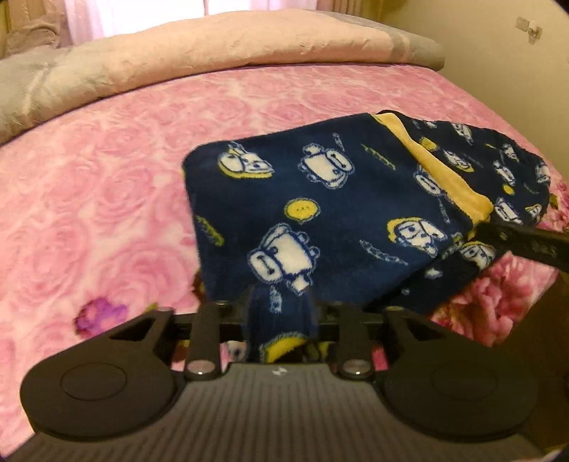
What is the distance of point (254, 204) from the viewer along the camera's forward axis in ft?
0.75

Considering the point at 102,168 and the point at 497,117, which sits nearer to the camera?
the point at 102,168

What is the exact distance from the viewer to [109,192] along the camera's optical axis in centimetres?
29.0

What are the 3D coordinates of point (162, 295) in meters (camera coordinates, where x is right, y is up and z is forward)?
(-0.109, -0.051, 0.215)

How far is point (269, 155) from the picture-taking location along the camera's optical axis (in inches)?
10.33

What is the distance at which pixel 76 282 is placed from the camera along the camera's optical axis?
21.0 centimetres

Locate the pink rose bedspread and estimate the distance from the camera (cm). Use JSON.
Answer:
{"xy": [89, 177], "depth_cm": 30.8}

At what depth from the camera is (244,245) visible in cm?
20.8

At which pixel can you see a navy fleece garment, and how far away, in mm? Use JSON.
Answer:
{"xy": [338, 198], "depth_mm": 239}

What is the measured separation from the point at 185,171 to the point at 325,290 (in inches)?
7.30

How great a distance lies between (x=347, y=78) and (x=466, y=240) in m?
0.53

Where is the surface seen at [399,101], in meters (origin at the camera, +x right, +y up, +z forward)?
(0.257, 0.308, 0.512)

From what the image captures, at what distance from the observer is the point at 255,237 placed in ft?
0.69

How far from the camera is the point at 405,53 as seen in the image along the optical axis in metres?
0.69

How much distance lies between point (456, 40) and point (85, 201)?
205.4 centimetres

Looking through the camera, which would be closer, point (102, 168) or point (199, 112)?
point (102, 168)

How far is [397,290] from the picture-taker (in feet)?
0.66

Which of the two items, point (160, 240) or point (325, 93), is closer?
point (160, 240)

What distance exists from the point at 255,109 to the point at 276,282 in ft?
1.17
